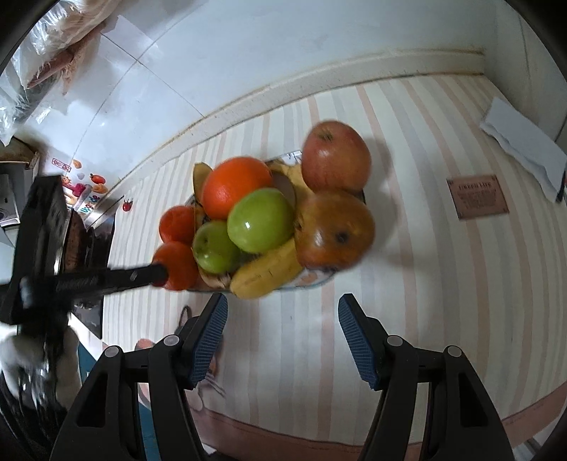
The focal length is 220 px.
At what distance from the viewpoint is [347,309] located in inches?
3.71

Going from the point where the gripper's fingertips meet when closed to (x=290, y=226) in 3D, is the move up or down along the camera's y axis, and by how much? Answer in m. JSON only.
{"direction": "up", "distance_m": 0.048}

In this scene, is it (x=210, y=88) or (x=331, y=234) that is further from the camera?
(x=210, y=88)

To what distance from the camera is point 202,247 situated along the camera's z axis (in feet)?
0.63

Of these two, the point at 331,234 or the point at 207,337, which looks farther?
the point at 331,234

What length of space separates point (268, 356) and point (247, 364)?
0.03 meters

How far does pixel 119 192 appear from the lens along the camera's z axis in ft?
1.77

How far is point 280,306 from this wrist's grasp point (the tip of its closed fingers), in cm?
9.9

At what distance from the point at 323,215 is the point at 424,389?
0.600 ft

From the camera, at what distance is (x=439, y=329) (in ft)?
0.48

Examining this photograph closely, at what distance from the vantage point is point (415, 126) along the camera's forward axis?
0.21 meters

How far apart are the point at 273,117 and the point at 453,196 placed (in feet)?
0.95

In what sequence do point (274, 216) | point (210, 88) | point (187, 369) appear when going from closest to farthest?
point (187, 369)
point (274, 216)
point (210, 88)

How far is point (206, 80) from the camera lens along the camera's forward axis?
10.67 inches

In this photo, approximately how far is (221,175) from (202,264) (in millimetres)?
90

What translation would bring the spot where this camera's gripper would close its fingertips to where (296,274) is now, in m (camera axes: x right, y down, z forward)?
(0.012, -0.006, 0.070)

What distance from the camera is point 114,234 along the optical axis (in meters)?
0.51

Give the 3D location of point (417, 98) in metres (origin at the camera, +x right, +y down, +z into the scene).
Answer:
(0.189, -0.199, 0.213)

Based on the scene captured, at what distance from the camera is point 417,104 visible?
0.21 metres

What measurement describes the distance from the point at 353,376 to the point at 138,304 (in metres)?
0.39

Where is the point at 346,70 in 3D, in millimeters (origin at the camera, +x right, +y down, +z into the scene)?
(98, -259, 247)

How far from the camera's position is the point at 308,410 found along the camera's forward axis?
173 mm

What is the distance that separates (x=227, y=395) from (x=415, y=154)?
362mm

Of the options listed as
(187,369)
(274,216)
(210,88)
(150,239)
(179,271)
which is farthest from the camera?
(150,239)

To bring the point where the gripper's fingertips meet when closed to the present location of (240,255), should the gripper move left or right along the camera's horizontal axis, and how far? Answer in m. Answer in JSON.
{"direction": "left", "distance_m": 0.040}

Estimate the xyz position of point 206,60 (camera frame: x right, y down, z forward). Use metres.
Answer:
(-0.115, -0.273, 0.234)

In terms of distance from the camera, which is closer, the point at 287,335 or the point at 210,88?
the point at 287,335
